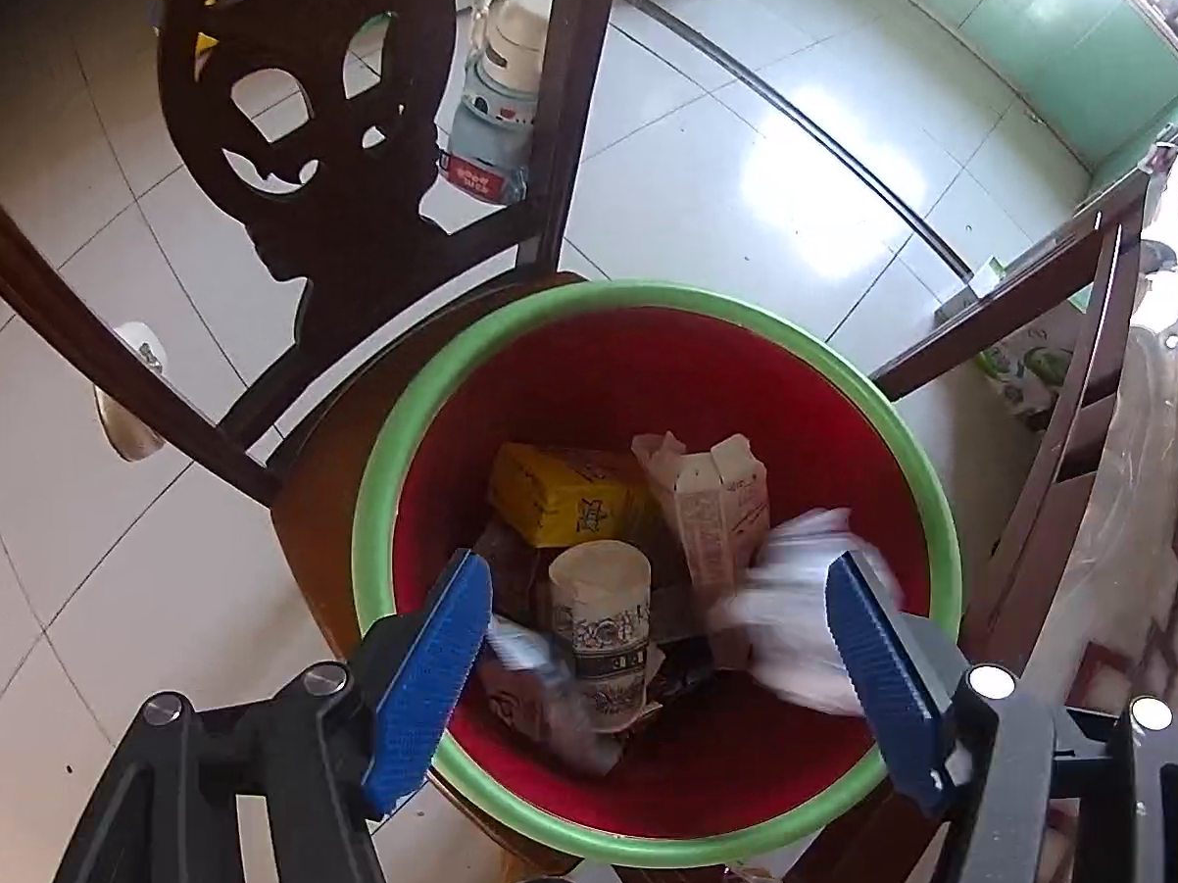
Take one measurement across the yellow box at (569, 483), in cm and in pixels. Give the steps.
Actual size ≈ 5.5 cm
Endpoints: (564, 546), (573, 449)
Size in pixels = sqrt((573 - 564)^2 + (546 - 449)^2) = 97 px
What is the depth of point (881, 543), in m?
0.271
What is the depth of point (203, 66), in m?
0.171
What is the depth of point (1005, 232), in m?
1.491
